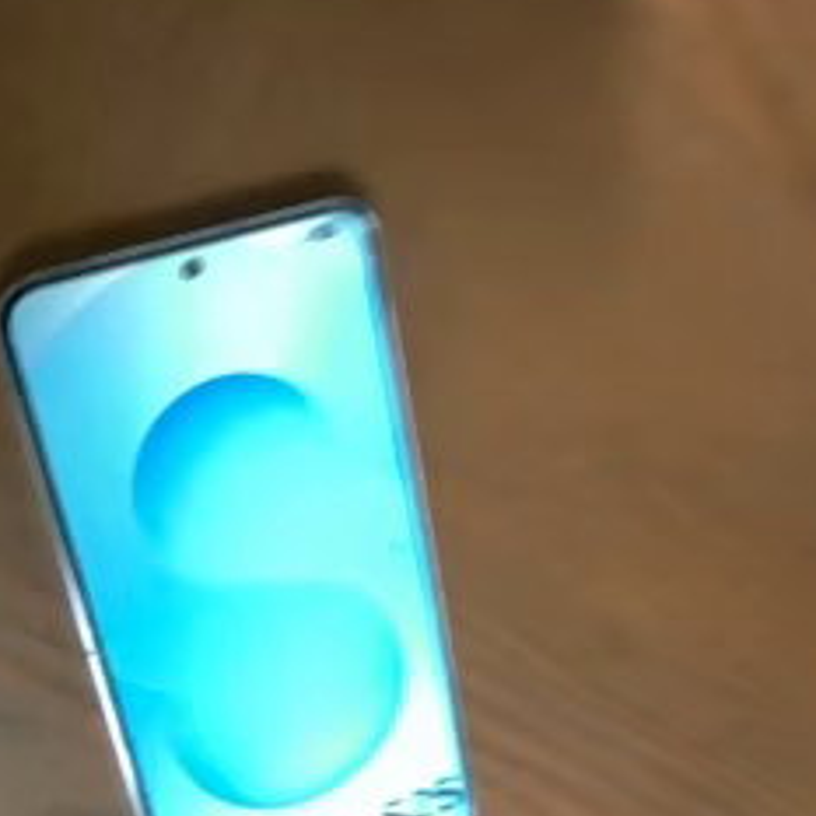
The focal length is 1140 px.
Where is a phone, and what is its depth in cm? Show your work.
Pixel: (201, 344)
Edges: (79, 621), (424, 529)
Apparent span = sqrt((424 - 79)^2 + (621 - 529)^2) = 357 px
Real span ≈ 7.1 cm
Distance = focal length * real span / apparent span = 1140 * 7.1 / 357 = 22.7 cm
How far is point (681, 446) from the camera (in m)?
0.27
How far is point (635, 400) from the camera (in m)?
0.26
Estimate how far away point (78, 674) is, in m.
0.22
